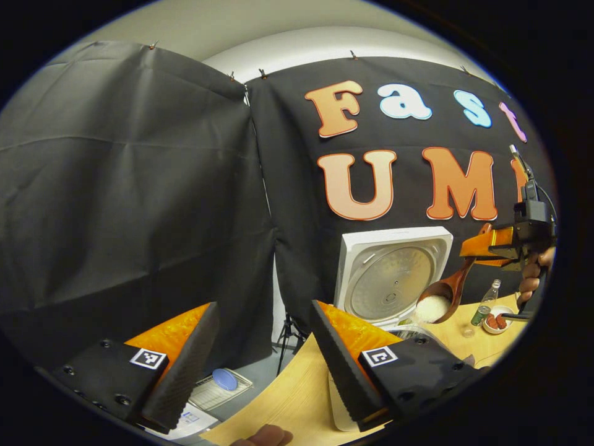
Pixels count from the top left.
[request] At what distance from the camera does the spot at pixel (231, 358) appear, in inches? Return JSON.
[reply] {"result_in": 32.8}
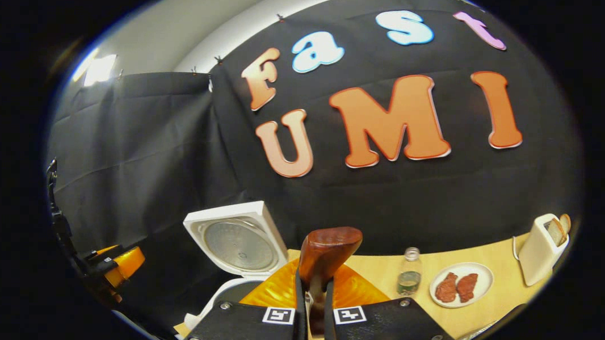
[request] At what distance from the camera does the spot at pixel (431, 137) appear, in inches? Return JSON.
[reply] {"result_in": 18.3}
